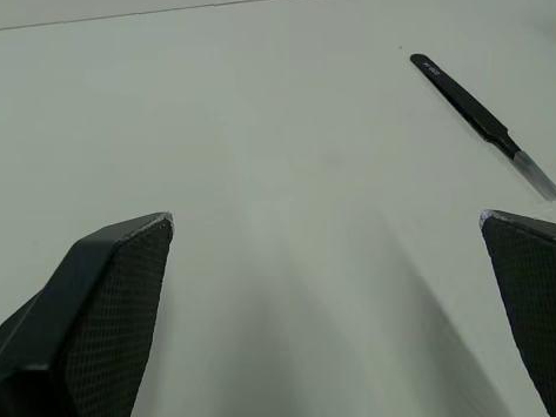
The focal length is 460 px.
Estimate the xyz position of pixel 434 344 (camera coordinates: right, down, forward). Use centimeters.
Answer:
(3.9, 3.4, 11.6)

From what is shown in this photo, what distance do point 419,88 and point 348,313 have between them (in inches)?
4.68

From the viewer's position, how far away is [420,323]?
0.390 ft

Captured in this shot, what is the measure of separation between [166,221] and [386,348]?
6.2cm

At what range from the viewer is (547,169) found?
162mm

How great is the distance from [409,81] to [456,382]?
13.7 centimetres

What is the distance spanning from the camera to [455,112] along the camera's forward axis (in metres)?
0.19

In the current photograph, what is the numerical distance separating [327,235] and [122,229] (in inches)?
2.82

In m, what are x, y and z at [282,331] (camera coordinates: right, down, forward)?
(0.001, 0.031, 0.120)

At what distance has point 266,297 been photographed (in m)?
0.13

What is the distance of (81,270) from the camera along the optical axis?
0.07 m

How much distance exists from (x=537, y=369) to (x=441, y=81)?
5.94 inches

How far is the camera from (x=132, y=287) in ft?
0.26

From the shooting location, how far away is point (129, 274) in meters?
0.08

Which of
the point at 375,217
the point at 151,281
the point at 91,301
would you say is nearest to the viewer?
the point at 91,301

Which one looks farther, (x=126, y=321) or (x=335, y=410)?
(x=335, y=410)

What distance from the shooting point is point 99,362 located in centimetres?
6.7

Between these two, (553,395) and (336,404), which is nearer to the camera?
(553,395)

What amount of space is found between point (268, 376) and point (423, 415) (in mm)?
36

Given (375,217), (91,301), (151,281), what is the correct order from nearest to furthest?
(91,301) → (151,281) → (375,217)

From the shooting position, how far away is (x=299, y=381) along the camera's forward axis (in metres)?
0.11

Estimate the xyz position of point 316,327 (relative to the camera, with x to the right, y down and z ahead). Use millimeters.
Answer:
(10, 30, 121)

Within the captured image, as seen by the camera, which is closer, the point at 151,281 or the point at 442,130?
the point at 151,281
